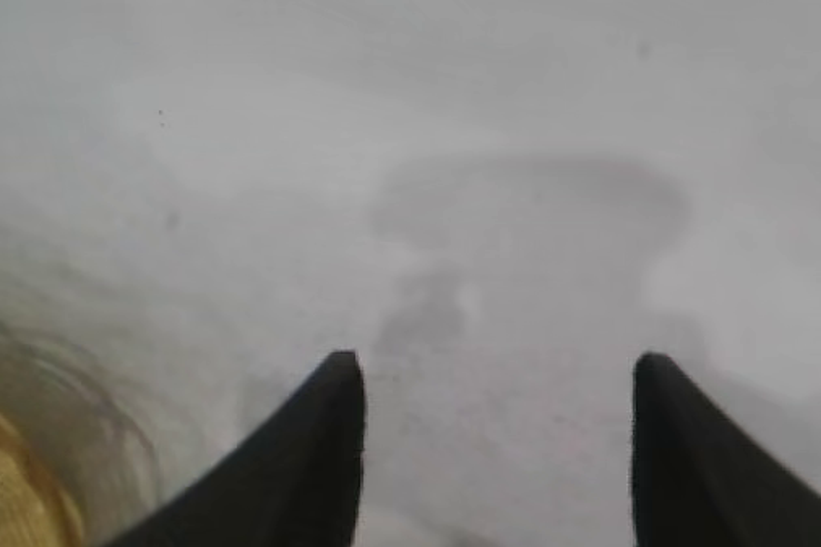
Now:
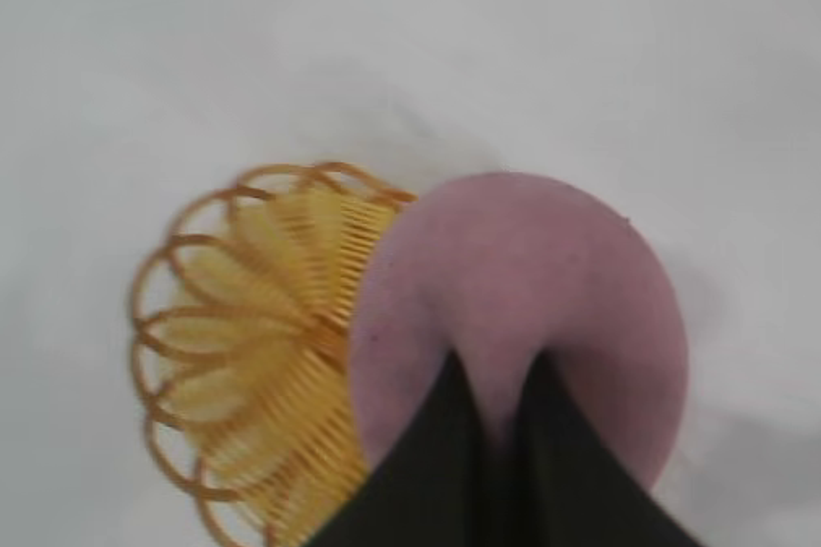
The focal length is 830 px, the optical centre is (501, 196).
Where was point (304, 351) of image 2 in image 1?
out of view
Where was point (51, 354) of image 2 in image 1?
out of view
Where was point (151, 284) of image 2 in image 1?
out of view
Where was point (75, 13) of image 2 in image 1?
out of view
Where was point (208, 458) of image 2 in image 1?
out of view
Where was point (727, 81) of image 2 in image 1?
[157, 43]
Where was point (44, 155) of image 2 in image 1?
out of view
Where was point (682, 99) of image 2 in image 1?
[112, 82]
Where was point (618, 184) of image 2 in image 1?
[68, 208]
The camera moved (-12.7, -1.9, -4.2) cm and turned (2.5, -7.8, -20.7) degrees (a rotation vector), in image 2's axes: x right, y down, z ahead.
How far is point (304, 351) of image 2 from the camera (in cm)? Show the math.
In image 1: out of view, so can't triangulate
Depth by eye: about 28.7 cm
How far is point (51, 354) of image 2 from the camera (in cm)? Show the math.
In image 1: out of view, so can't triangulate
Depth by eye: about 31.7 cm
